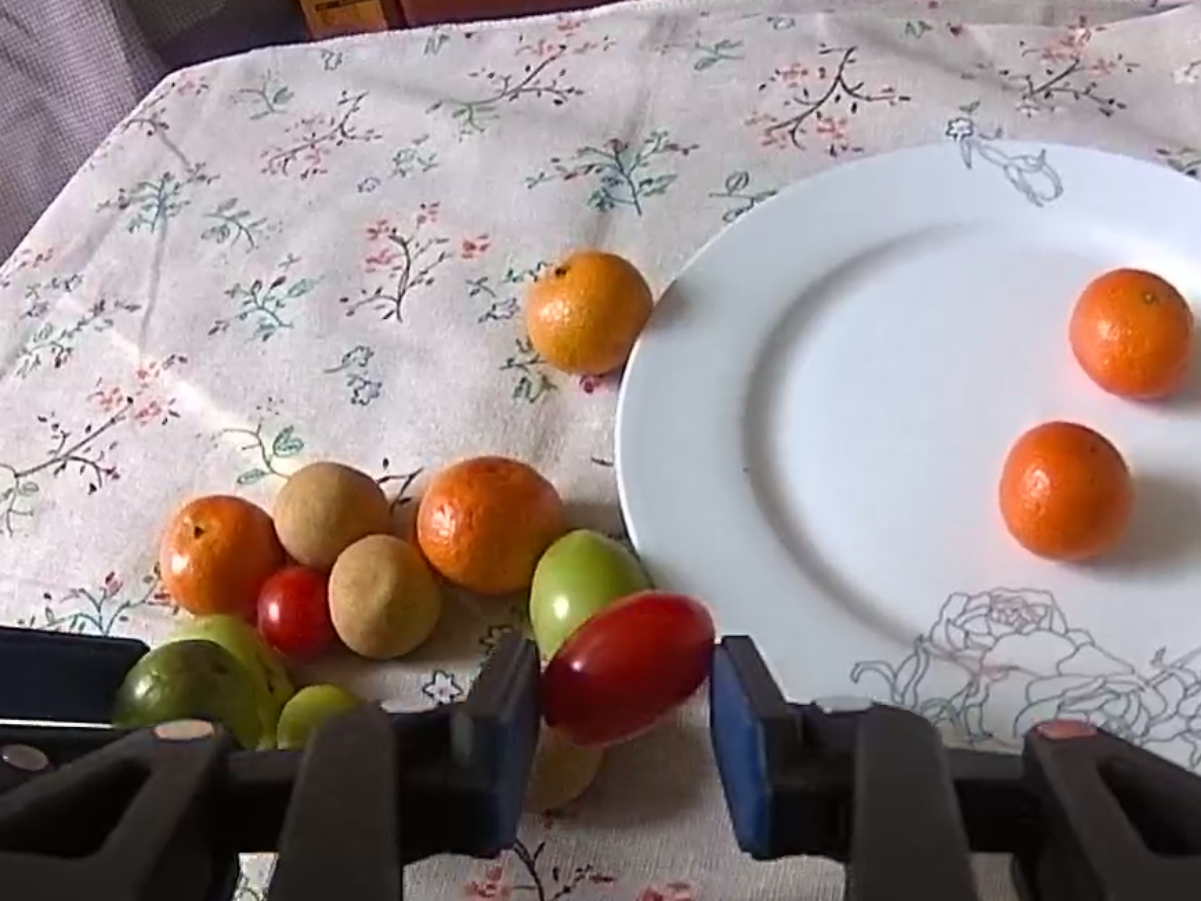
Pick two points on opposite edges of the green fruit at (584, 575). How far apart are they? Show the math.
Physical size ≈ 2.4 cm
Endpoints: (531, 614), (625, 547)
Size in pixels = √((625 - 531)² + (614 - 547)²) = 115 px
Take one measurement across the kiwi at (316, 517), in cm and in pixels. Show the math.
Physical size ≈ 2.7 cm
Endpoints: (281, 542), (372, 479)
Size in pixels = √((372 - 281)² + (542 - 479)²) = 111 px
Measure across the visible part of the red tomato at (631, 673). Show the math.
Physical size ≈ 1.7 cm
Endpoints: (592, 618), (661, 716)
Size in pixels = √((661 - 592)² + (716 - 618)²) = 120 px
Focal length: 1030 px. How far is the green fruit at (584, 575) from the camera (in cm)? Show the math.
Distance from the camera = focal length · physical size / size in pixels = 1030 · 2.4 / 115 = 21.5 cm
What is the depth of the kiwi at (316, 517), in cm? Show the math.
Distance from the camera = focal length · physical size / size in pixels = 1030 · 2.7 / 111 = 25.1 cm
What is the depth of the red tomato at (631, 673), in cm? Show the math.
Distance from the camera = focal length · physical size / size in pixels = 1030 · 1.7 / 120 = 14.6 cm
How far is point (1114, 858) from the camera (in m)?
0.064
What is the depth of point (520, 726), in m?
0.114
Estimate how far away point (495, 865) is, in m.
0.191
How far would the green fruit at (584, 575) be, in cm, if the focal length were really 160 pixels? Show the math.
Distance from the camera = focal length · physical size / size in pixels = 160 · 2.4 / 115 = 3.3 cm
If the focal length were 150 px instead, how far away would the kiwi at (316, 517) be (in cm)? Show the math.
Distance from the camera = focal length · physical size / size in pixels = 150 · 2.7 / 111 = 3.6 cm
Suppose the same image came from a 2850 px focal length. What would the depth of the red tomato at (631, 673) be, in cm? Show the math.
Distance from the camera = focal length · physical size / size in pixels = 2850 · 1.7 / 120 = 40.4 cm
